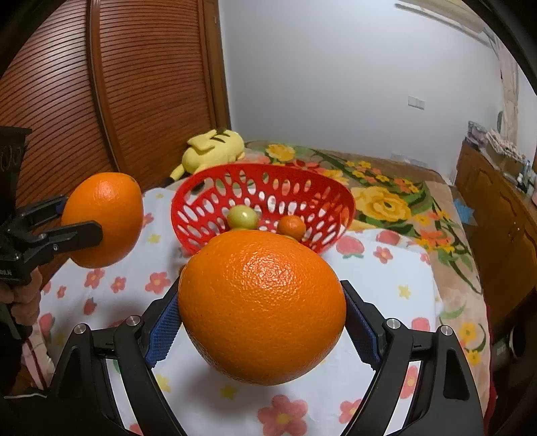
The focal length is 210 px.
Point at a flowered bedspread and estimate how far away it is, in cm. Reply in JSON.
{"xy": [386, 201], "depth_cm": 85.9}
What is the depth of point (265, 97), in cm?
188.9
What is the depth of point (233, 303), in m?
0.072
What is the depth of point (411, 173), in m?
1.030
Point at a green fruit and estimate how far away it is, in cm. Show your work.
Position in the image: (242, 217)
Endpoints: (226, 217), (259, 217)
Apparent size = 259 − 226 = 33 px
Actual size ≈ 5.3 cm
Depth = focal length × actual size ÷ apparent size = 210 × 5.3 ÷ 33 = 33.7 cm
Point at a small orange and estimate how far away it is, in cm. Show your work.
Position in the image: (291, 226)
Endpoints: (278, 221), (305, 232)
Apparent size = √((305 − 278)² + (232 − 221)²) = 29 px
Actual size ≈ 4.5 cm
Depth = focal length × actual size ÷ apparent size = 210 × 4.5 ÷ 29 = 32.6 cm
